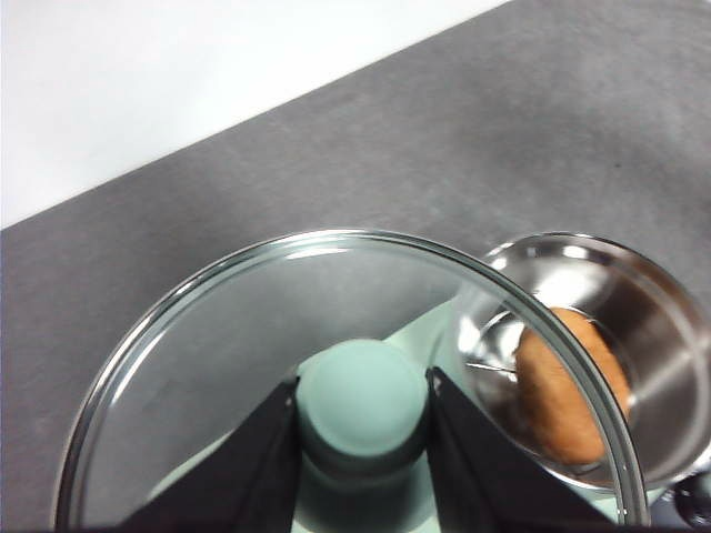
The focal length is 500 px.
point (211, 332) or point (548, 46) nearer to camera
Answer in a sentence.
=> Between point (211, 332) and point (548, 46), the one more in the foreground is point (211, 332).
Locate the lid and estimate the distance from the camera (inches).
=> (333, 368), 4.3 inches
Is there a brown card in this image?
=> no
